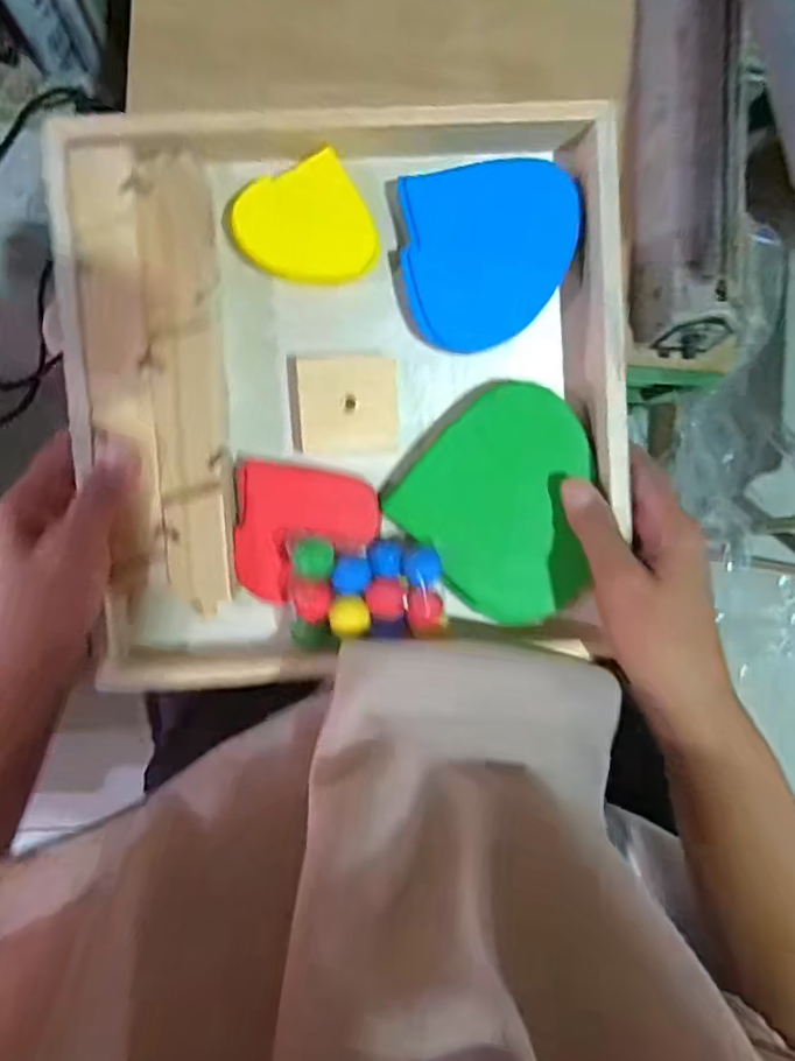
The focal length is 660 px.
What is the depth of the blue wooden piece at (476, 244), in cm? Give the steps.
Edge pixels: (487, 160), (487, 350)
True span ≈ 9.6 cm
Apparent span = 350 − 160 = 190 px
Distance = focal length × true span ÷ apparent span = 660 × 9.6 ÷ 190 = 33.3 cm
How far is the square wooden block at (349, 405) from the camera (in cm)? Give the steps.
Edge pixels: (289, 405), (398, 405)
True span ≈ 5.6 cm
Apparent span = 398 − 289 = 109 px
Distance = focal length × true span ÷ apparent span = 660 × 5.6 ÷ 109 = 33.9 cm
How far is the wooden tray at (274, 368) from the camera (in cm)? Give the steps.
Edge pixels: (66, 394), (625, 397)
True span ≈ 28.4 cm
Apparent span = √((625 − 66)² + (397 − 394)²) = 559 px
Distance = focal length × true span ÷ apparent span = 660 × 28.4 ÷ 559 = 33.5 cm
